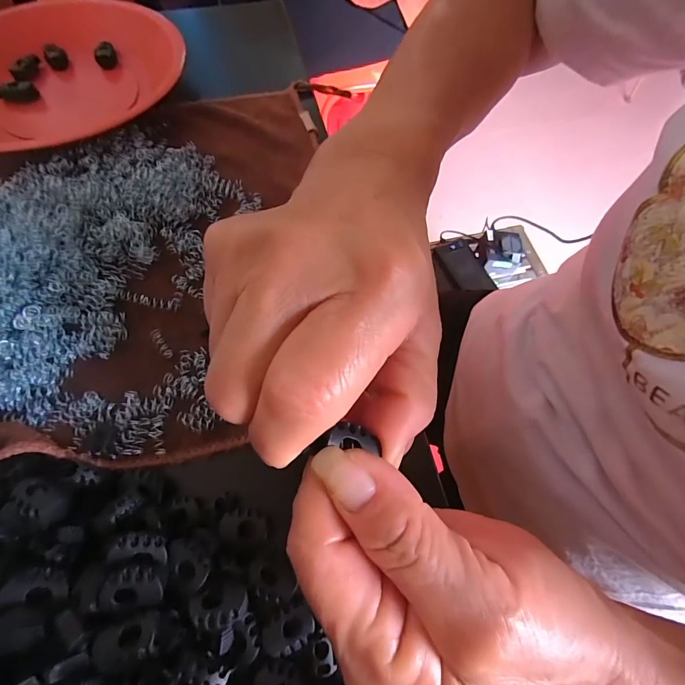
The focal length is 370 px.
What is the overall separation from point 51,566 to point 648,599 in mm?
345

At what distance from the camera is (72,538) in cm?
15.2

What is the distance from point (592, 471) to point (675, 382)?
3.59 inches

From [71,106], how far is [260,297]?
0.33 metres

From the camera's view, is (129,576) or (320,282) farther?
(129,576)

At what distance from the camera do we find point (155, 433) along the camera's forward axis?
0.18 m

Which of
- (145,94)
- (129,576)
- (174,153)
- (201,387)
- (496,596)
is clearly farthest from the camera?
(145,94)

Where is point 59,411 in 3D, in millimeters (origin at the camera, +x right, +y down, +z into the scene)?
(-144, 35, 187)

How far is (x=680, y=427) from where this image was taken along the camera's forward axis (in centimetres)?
16.8

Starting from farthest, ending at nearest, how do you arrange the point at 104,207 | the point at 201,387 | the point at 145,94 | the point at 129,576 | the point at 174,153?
the point at 145,94 → the point at 174,153 → the point at 104,207 → the point at 201,387 → the point at 129,576

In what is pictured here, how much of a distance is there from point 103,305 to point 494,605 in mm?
230

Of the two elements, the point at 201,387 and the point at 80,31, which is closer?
the point at 201,387

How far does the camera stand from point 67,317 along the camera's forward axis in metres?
0.20

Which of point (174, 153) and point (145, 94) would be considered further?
point (145, 94)

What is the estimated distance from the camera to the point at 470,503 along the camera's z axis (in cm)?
30.0

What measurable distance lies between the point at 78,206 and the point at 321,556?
0.805ft

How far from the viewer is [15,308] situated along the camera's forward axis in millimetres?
196

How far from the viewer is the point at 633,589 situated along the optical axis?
0.25m

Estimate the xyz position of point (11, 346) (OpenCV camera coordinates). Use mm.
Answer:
(-173, 2, 191)

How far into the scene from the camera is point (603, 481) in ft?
0.74

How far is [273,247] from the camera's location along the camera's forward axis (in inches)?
4.10

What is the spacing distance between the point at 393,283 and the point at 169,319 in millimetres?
163

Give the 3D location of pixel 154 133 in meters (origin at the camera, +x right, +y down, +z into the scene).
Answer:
(-0.140, -0.156, 0.272)
